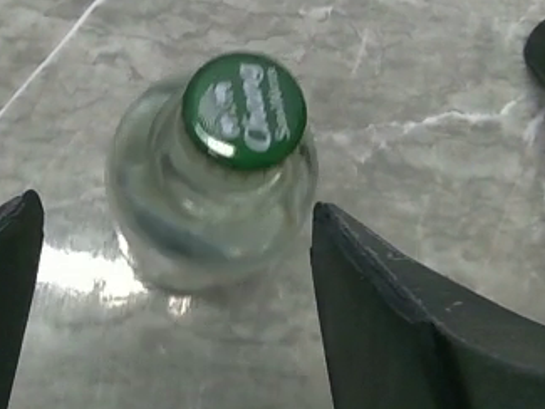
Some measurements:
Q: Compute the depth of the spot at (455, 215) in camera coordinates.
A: Approximately 327 millimetres.
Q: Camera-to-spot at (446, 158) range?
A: Approximately 331 millimetres.
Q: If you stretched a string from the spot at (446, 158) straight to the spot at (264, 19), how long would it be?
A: Approximately 113 millimetres.
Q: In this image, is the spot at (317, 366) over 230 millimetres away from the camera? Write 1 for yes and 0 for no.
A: 1
